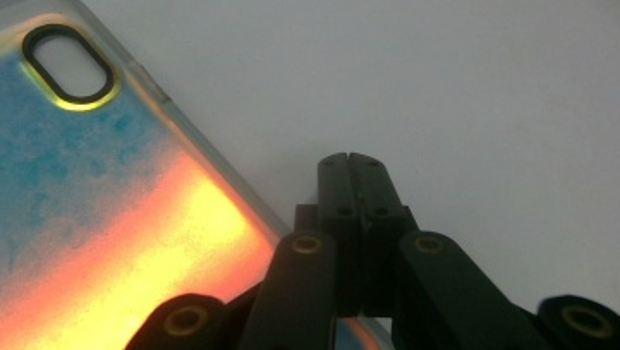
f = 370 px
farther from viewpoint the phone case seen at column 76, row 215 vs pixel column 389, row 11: pixel column 389, row 11
